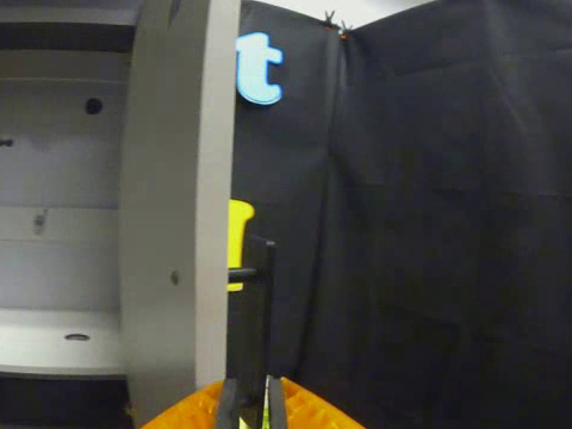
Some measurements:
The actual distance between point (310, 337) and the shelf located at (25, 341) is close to 102 centimetres.
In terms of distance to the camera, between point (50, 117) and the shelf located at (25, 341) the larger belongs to point (50, 117).
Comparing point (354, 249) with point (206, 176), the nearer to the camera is point (206, 176).
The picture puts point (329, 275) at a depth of 130 centimetres.
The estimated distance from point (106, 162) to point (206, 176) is 65 centimetres.
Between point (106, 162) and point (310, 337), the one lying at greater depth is point (310, 337).
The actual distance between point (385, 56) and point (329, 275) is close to 88 centimetres.
